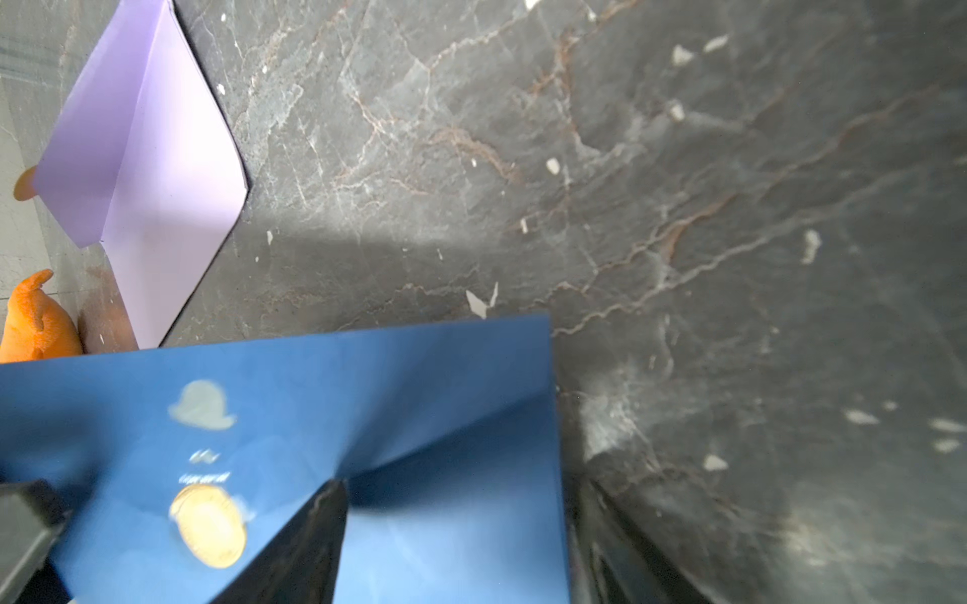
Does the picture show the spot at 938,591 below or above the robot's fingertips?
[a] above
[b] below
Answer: [b]
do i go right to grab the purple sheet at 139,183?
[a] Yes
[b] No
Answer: [b]
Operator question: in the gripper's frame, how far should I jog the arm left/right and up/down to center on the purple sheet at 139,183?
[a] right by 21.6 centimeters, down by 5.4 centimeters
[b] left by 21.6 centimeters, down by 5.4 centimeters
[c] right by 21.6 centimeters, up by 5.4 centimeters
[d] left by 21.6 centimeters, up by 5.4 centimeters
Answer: [d]
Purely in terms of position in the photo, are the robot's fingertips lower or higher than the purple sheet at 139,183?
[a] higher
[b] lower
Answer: [b]
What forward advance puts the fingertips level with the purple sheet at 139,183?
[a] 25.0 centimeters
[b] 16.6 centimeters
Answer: [b]
